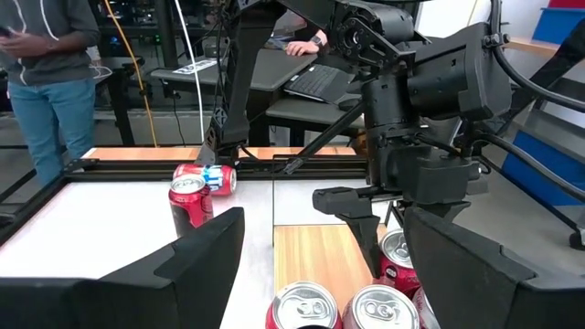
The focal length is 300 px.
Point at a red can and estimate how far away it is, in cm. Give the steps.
Position in the image: (189, 196)
Edges: (171, 208), (211, 199)
Size in pixels = √((211 − 171)² + (208 − 199)²) = 41 px
Physical size ≈ 6.2 cm
Distance from the camera = focal length × physical size ÷ size in pixels = 300 × 6.2 ÷ 41 = 45.4 cm
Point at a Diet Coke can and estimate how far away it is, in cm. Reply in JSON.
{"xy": [398, 278], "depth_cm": 32.3}
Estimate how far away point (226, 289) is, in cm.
8.6
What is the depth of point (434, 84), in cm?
25.4
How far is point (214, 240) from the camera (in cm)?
7.6
